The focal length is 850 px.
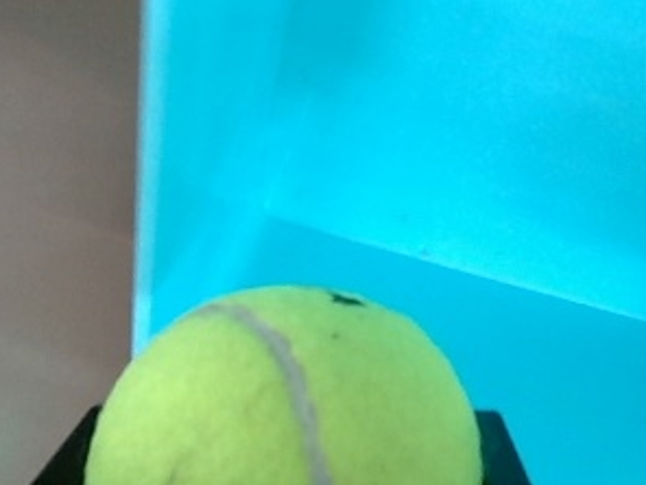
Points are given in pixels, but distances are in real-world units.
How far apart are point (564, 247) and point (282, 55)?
0.130 m

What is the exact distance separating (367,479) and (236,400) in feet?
0.069

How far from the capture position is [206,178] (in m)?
0.242

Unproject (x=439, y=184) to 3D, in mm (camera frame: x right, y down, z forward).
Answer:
(43, -22, 312)

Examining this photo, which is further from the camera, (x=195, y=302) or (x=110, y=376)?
(x=110, y=376)

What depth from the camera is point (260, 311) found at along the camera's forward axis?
0.133m

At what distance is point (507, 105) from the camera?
0.283m

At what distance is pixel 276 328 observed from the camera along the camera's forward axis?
130 millimetres

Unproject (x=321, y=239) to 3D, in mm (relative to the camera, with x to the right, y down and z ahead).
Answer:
(0, -2, 338)

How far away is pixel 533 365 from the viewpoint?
317 mm

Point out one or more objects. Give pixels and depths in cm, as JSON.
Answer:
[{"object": "ball", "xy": [286, 470], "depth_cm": 11.8}]

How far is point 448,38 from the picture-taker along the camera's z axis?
269 millimetres

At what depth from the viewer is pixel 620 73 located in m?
0.265

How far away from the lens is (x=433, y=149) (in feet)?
0.990

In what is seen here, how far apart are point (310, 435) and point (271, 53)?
175 mm

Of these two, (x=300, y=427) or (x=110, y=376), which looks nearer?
(x=300, y=427)

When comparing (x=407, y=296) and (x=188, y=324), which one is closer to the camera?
(x=188, y=324)

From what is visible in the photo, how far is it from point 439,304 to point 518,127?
0.256 ft
